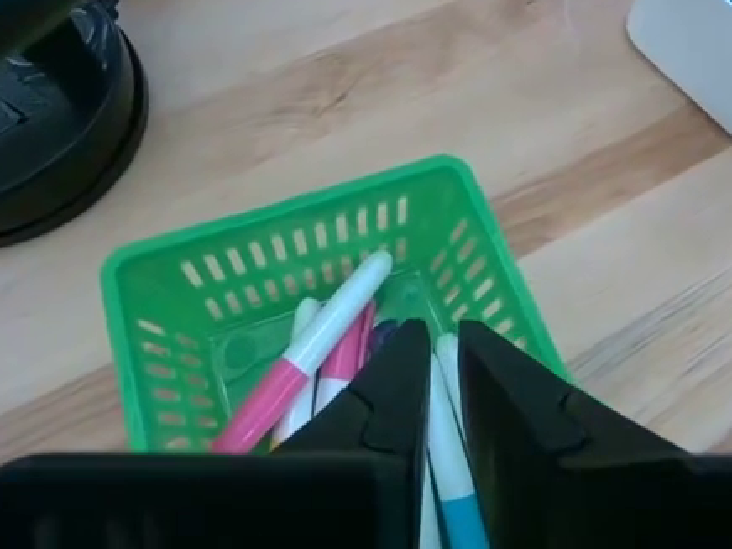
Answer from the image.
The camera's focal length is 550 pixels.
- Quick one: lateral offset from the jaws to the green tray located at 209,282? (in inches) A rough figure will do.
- left: 3 inches
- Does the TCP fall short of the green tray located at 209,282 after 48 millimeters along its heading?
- yes
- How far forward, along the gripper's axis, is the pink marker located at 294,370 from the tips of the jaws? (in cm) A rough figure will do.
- 6 centimeters
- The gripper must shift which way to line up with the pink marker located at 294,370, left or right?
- left
